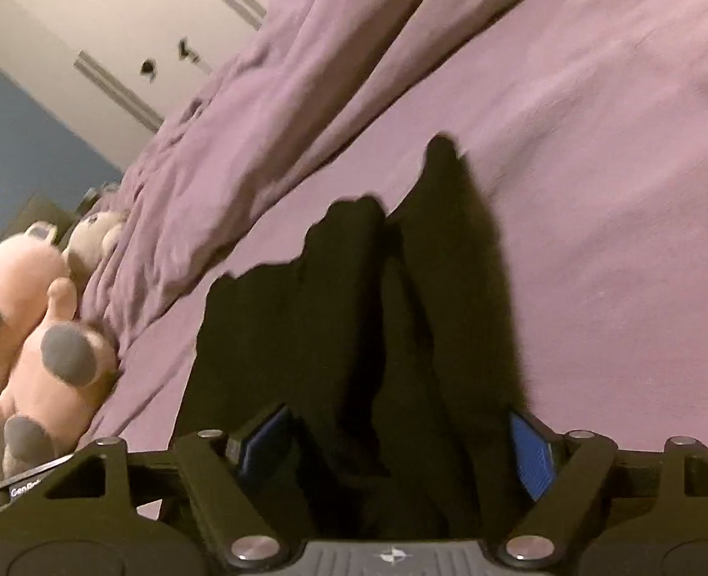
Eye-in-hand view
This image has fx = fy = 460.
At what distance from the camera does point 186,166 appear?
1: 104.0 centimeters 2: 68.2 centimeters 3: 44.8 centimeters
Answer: 2
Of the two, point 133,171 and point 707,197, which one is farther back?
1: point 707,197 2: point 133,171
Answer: 2
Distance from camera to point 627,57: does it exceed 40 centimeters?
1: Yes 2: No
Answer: 2
